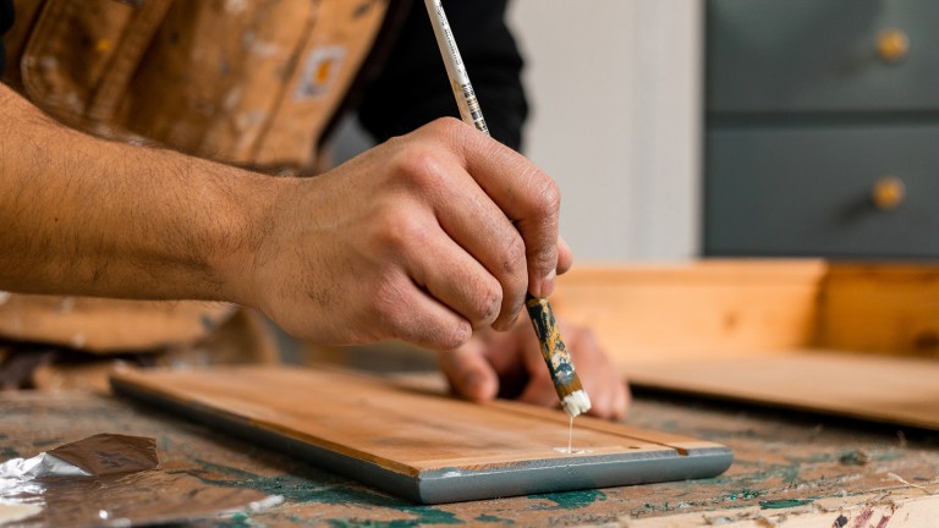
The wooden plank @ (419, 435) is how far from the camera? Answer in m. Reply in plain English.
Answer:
Close to 0.667 metres.
